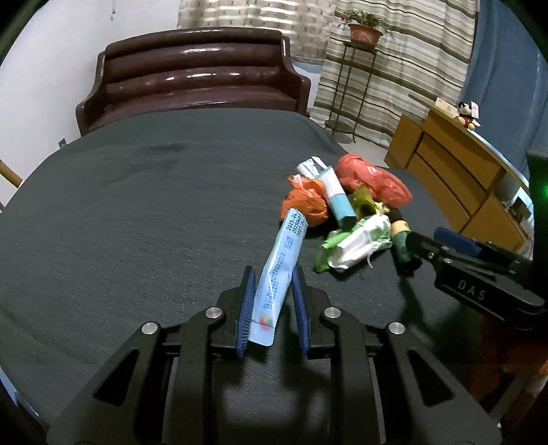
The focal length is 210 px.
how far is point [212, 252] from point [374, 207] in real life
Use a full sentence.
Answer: The vector from point [374, 207] to point [212, 252] has a length of 149 mm.
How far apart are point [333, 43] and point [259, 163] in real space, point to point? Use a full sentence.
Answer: The actual distance between point [333, 43] and point [259, 163] is close to 2158 mm.
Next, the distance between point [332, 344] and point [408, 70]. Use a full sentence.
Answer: The distance of point [332, 344] from point [408, 70] is about 2180 mm.
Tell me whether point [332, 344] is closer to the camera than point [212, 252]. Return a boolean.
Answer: True
